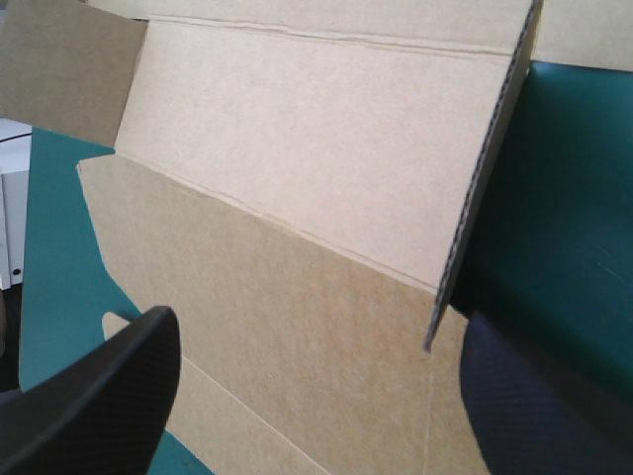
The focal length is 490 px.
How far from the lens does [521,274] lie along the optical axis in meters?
0.21

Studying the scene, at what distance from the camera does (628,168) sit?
0.588 feet

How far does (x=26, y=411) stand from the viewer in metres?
0.07

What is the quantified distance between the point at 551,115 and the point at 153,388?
0.17m

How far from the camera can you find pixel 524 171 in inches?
8.07

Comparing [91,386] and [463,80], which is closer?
[91,386]

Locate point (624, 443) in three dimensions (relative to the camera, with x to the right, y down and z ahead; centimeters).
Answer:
(4.3, 3.2, 6.8)

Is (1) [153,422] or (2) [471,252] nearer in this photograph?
(1) [153,422]

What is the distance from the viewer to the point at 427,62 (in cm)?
22.6

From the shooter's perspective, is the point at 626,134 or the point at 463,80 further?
the point at 463,80

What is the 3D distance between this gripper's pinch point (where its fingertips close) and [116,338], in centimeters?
4.8

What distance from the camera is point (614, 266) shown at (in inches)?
7.43

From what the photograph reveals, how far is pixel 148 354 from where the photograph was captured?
0.10 meters

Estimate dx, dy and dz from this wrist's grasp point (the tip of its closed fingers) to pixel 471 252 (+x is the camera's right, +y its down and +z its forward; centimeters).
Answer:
(7.2, -1.4, 10.7)

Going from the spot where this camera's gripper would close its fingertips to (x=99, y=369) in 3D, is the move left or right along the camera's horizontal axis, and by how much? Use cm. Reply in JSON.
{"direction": "left", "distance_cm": 4.0}

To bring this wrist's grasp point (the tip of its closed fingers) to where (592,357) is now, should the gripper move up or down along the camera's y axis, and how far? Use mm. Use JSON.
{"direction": "down", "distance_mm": 26}

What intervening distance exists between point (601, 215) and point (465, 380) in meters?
0.11

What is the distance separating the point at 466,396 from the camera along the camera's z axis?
11.8cm

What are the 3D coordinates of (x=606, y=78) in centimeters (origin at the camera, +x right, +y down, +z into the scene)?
(10.6, -4.9, 17.9)

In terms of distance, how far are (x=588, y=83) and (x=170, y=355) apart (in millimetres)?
172

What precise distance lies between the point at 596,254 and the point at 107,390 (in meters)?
0.18

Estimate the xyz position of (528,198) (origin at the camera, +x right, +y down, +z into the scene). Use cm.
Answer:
(8.9, -0.7, 20.6)

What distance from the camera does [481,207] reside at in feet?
0.73

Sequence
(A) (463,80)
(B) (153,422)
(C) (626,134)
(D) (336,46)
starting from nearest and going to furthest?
(B) (153,422) < (C) (626,134) < (A) (463,80) < (D) (336,46)

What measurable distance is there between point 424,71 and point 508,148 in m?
0.05

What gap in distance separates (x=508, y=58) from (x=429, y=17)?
0.140 ft

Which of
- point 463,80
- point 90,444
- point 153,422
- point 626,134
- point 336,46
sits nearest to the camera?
point 90,444
